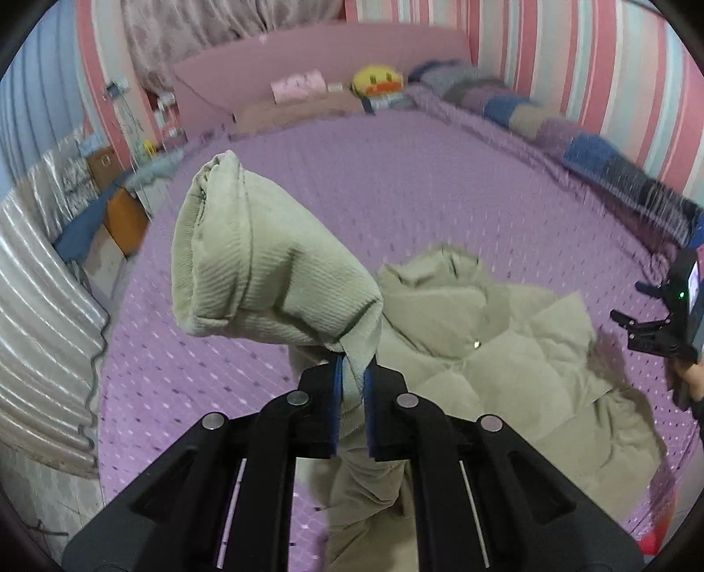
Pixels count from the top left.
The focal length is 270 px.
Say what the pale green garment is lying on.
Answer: a purple bedspread
How far is it from the coat at (506,352) over to point (381,171)? Report lengths in millimetres. Digits only.
Answer: 612
Find the depth of the purple diamond-patterned bedspread at (396,185). Report lengths in millimetres. Digits only.
Answer: 692
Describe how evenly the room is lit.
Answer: fairly even, soft indoor light
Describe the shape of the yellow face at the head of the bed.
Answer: The yellow face is roughly round.
Find the distance between the coat at (506,352) and the camera. Report lengths in millimetres. Digits only.
Answer: 310
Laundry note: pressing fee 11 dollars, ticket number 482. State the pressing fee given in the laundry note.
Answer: The pressing fee is 11 dollars.
Which of point (266,292) and point (189,95) is the camera farther from?
Answer: point (189,95)
